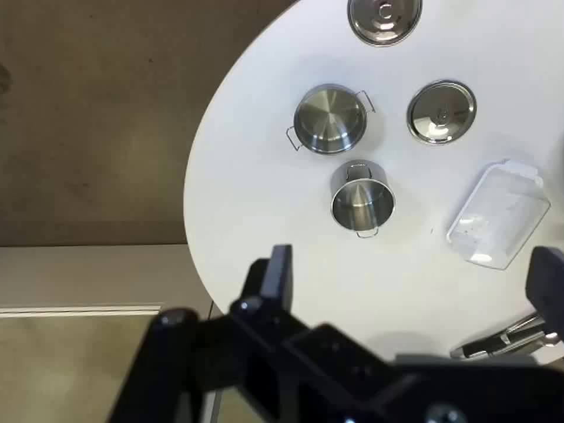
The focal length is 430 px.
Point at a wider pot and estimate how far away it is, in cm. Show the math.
Pixel: (330, 118)
Edges: (298, 105), (362, 136)
Size in pixels = sqrt((362 - 298)**2 + (136 - 105)**2) = 71 px
Actual size ~ 10.3 cm
Distance from the camera = focal length * actual size / size in pixels = 430 * 10.3 / 71 = 62.4 cm
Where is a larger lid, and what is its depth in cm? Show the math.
Pixel: (385, 22)
Edges: (349, 22), (416, 22)
Size in pixels = 416 - 349 = 67 px
Actual size ~ 8.7 cm
Distance from the camera = focal length * actual size / size in pixels = 430 * 8.7 / 67 = 55.8 cm
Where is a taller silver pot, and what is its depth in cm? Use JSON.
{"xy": [362, 203], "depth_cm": 67.2}
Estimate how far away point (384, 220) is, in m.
0.66
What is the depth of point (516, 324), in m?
0.88
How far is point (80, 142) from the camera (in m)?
1.51
